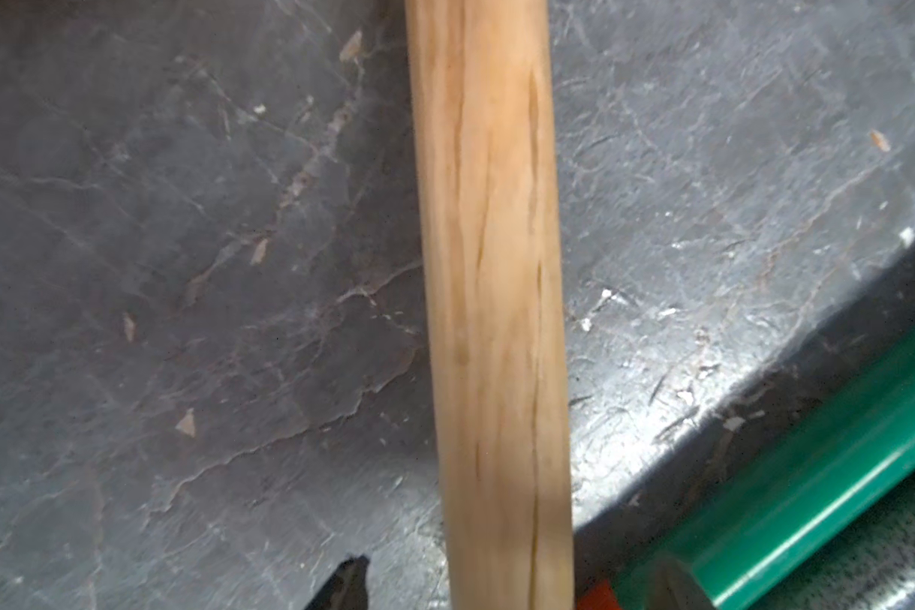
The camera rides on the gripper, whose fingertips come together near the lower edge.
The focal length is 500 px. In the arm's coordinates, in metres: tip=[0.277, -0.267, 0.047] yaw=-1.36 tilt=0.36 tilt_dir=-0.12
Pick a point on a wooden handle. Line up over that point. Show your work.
Wooden handle: pixel (495, 264)
Spot straight below the gripper: (503, 599)
Gap right in the image ≈ -0.001 m
Gap up in the image ≈ 0.059 m
Image right, in the arm's axes = (cos(yaw), sin(yaw)) = (cos(-1.36), sin(-1.36)) = (0.209, -0.978)
Image up, in the arm's axes = (-sin(yaw), cos(yaw)) = (0.978, 0.209)
Move = gap right × image right + gap up × image up = -0.001 × (0.209, -0.978) + 0.059 × (0.978, 0.209) = (0.057, 0.013) m
Target = tip + move = (0.277, -0.267) + (0.057, 0.013) = (0.334, -0.254) m
Length of the move = √(0.057² + 0.013²) = 0.058 m
Lined up before the move (within 0.02 m)? 0.058 ≥ 0.02, so no
